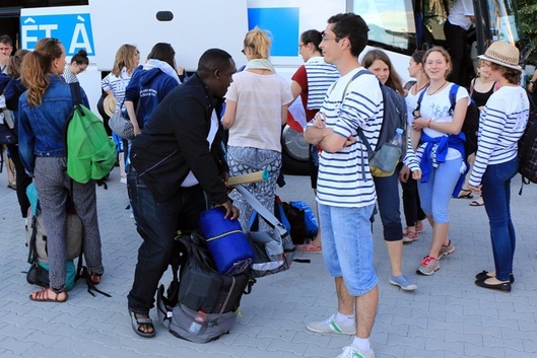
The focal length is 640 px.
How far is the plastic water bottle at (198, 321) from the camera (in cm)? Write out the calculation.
Edges: (203, 312), (193, 333)
Real span ≈ 14.6 cm
Apparent span = √((203 - 193)² + (333 - 312)²) = 23 px
Distance from the camera = focal length × real span / apparent span = 640 × 14.6 / 23 = 406.3 cm
